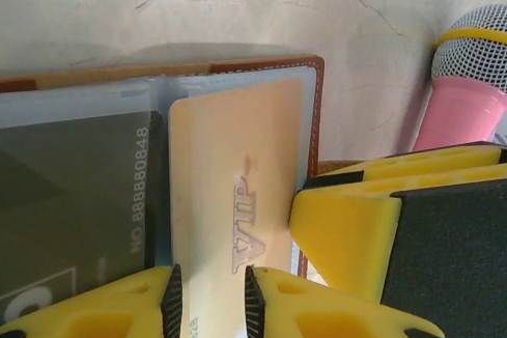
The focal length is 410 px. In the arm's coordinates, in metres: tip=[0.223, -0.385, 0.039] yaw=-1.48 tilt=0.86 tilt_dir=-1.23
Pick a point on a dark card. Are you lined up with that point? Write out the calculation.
Dark card: at (20, 217)
Spot straight below the gripper: (191, 275)
Gap right in the image: about -0.036 m
Gap up in the image: about 0.029 m
Image right, in the arm's axes = (cos(yaw), sin(yaw)) = (cos(-1.48), sin(-1.48)) = (0.091, -0.996)
Image up, in the arm's axes = (-sin(yaw), cos(yaw)) = (0.996, 0.091)
Move = gap right * image right + gap up * image up = -0.036 * (0.091, -0.996) + 0.029 * (0.996, 0.091) = (0.026, 0.038) m
New position = tip + move = (0.223, -0.385) + (0.026, 0.038) = (0.249, -0.347) m
Length of the move = sqrt(0.026^2 + 0.038^2) = 0.046 m
Lined up (within 0.02 m)? 0.046 >= 0.02, so no
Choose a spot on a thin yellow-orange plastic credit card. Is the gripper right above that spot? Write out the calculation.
Thin yellow-orange plastic credit card: at (232, 174)
Spot straight below the gripper: (191, 275)
Gap right in the image: about 0.016 m
Gap up in the image: about 0.022 m
Image right, in the arm's axes = (cos(yaw), sin(yaw)) = (cos(-1.48), sin(-1.48)) = (0.091, -0.996)
Image up, in the arm's axes = (-sin(yaw), cos(yaw)) = (0.996, 0.091)
Move = gap right * image right + gap up * image up = 0.016 * (0.091, -0.996) + 0.022 * (0.996, 0.091) = (0.023, -0.014) m
New position = tip + move = (0.223, -0.385) + (0.023, -0.014) = (0.246, -0.399) m
Length of the move = sqrt(0.023^2 + (-0.014)^2) = 0.027 m
Lined up (within 0.02 m)? 0.027 >= 0.02, so no
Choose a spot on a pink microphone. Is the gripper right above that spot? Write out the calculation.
Pink microphone: at (471, 91)
Spot straight below the gripper: (191, 275)
Gap right in the image: about 0.178 m
Gap up in the image: about 0.024 m
Image right, in the arm's axes = (cos(yaw), sin(yaw)) = (cos(-1.48), sin(-1.48)) = (0.091, -0.996)
Image up, in the arm's axes = (-sin(yaw), cos(yaw)) = (0.996, 0.091)
Move = gap right * image right + gap up * image up = 0.178 * (0.091, -0.996) + 0.024 * (0.996, 0.091) = (0.040, -0.175) m
New position = tip + move = (0.223, -0.385) + (0.040, -0.175) = (0.263, -0.560) m
Length of the move = sqrt(0.040^2 + (-0.175)^2) = 0.180 m
Lined up (within 0.02 m)? 0.180 >= 0.02, so no
